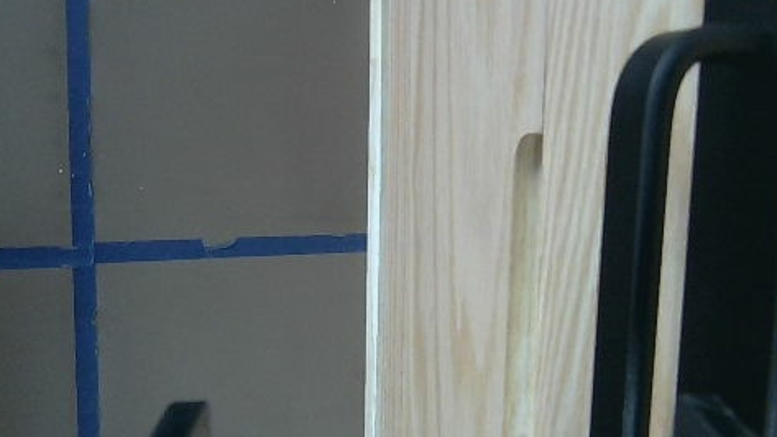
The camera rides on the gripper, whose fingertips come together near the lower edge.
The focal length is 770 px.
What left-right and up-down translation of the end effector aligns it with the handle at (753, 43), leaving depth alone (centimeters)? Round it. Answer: 7 cm to the right and 8 cm up
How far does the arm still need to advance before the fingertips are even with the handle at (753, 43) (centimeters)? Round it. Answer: 2 cm
